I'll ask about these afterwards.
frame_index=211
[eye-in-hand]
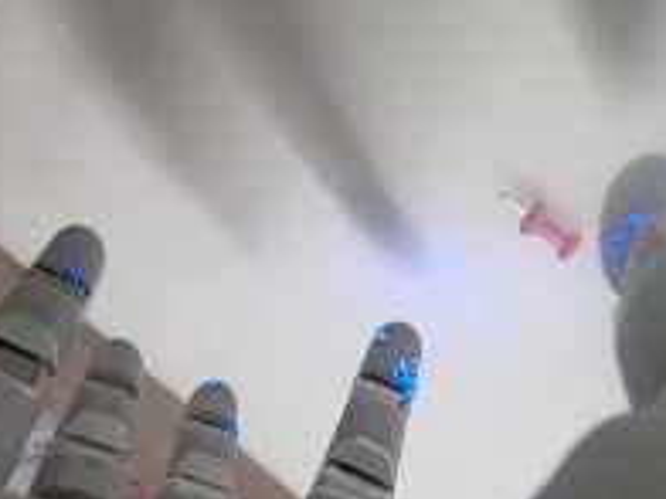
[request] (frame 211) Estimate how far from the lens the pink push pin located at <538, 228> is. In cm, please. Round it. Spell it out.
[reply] Nineteen centimetres
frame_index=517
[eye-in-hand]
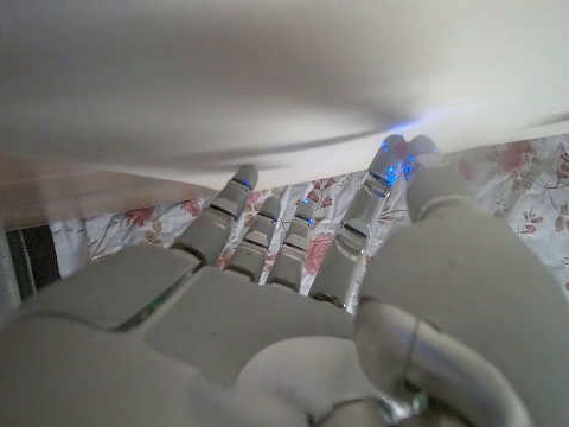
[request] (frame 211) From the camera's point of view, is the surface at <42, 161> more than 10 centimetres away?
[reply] Yes
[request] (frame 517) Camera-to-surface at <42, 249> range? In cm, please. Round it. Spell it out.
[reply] Fifty-five centimetres
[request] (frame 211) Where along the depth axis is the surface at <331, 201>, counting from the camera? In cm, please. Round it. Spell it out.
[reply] Twenty-two centimetres
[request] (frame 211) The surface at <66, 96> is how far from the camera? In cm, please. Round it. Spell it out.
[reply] Twenty-four centimetres
